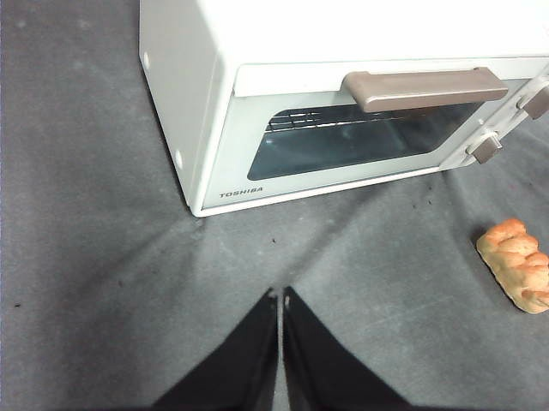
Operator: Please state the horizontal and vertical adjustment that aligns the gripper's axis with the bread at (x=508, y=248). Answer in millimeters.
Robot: Aligning the claw with the bread at (x=508, y=248) in the end effector's frame takes 256mm right and 128mm down.
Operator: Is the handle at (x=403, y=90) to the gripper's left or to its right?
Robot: With respect to the fingers, the handle at (x=403, y=90) is located on the right.
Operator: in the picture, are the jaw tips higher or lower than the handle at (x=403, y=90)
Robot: In the picture, the jaw tips appear lower than the handle at (x=403, y=90).
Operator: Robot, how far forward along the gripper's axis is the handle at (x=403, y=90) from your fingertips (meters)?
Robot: In the gripper's forward direction, the gap from the tips to the handle at (x=403, y=90) measures 0.149m.
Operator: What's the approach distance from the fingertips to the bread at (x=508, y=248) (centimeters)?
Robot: Along the gripper's pointing direction, the bread at (x=508, y=248) lies ahead of the fingertips by 28.1cm.
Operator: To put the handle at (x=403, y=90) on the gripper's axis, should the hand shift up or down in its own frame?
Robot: In the tool frame, pointing straight at the handle at (x=403, y=90) requires the gripper to move up.
